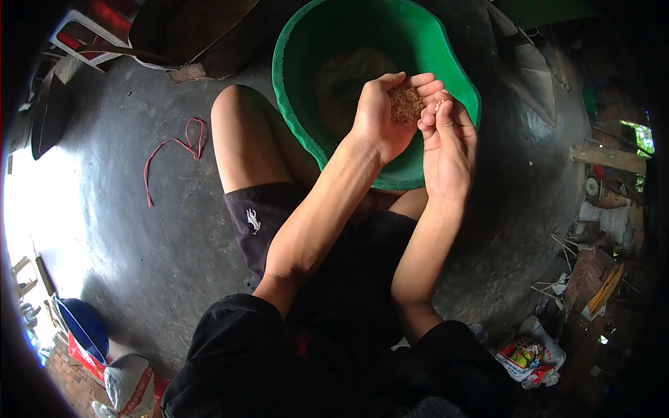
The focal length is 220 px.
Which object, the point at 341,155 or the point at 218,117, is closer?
the point at 341,155

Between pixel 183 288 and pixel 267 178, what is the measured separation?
0.537m

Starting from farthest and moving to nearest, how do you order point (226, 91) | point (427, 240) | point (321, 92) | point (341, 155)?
1. point (321, 92)
2. point (226, 91)
3. point (427, 240)
4. point (341, 155)

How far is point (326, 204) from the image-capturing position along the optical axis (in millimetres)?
259

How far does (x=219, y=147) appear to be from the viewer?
13.14 inches

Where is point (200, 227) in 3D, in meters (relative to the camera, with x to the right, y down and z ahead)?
(-0.375, 0.055, 0.523)

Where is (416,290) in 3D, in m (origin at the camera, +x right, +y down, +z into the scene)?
(0.138, 0.134, 0.314)

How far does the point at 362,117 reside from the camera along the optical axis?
21.7 centimetres

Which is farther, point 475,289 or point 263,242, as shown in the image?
point 475,289

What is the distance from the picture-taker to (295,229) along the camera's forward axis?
0.917 ft

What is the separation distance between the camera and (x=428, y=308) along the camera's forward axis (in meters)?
0.315

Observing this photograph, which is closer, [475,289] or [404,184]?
[404,184]

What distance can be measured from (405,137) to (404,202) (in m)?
0.255

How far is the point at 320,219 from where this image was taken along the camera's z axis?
0.877 ft

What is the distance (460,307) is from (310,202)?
948mm

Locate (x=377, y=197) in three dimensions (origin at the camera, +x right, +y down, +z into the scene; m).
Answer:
(0.105, -0.026, 0.490)

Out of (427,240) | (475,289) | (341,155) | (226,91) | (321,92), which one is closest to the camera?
(341,155)

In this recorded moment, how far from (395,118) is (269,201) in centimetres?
24.0

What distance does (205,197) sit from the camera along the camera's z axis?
1.668 feet

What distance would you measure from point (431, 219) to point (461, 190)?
0.064 metres

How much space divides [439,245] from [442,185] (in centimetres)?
9.2

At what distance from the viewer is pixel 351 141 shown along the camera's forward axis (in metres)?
0.229

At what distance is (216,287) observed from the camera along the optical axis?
0.573 meters
